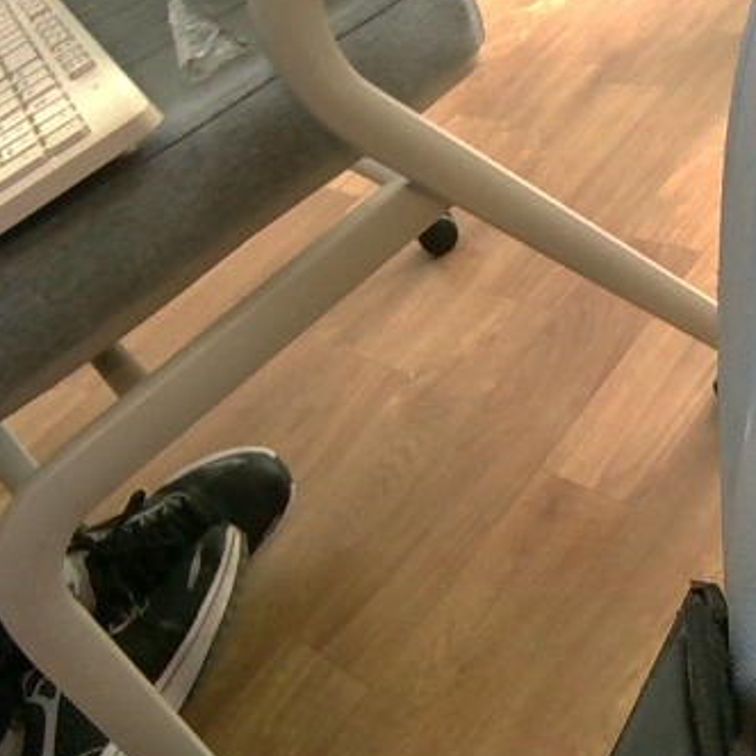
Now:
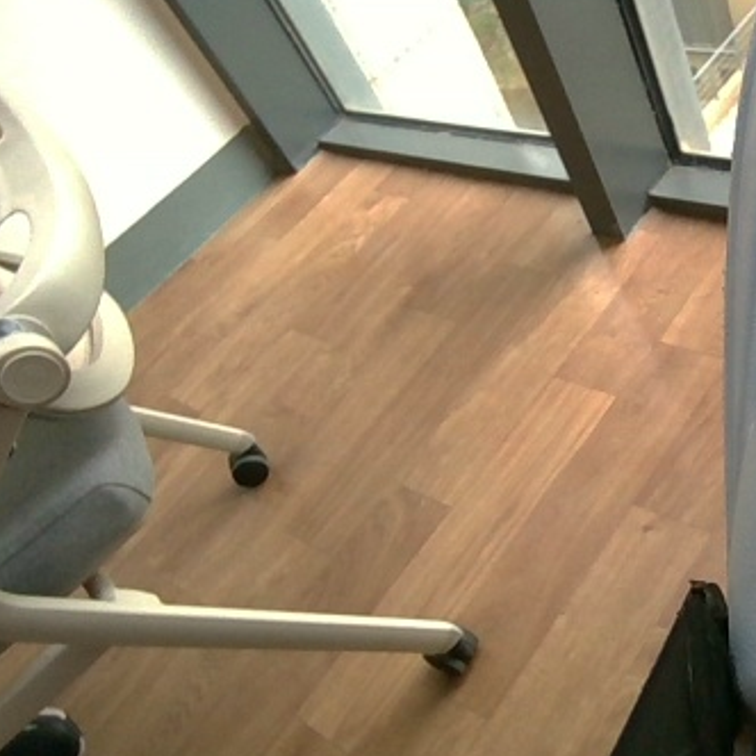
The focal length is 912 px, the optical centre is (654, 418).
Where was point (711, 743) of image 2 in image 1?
on the gripper
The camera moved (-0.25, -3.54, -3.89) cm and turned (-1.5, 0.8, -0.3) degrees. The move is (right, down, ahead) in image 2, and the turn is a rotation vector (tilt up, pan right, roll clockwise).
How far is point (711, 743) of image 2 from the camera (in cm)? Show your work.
Match in image 1: it moves with the camera, so can't triangulate
Estimated depth ≈ 7.0 cm
